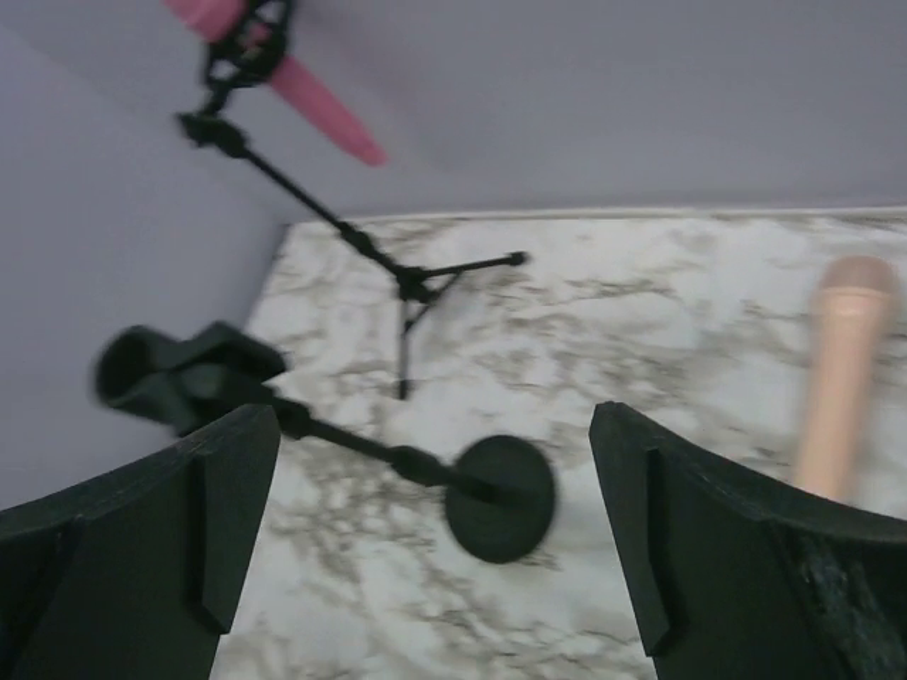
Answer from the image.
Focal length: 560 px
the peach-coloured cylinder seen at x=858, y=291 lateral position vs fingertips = Right by 0.276 m.
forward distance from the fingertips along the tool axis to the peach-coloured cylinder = 0.181 m.
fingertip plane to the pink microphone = 0.371 m.
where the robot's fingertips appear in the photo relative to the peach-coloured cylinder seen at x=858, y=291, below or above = Below.
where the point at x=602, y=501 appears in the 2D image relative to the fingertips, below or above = Below.
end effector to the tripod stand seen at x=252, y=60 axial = 0.334 m.
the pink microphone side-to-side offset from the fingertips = Left by 0.119 m.
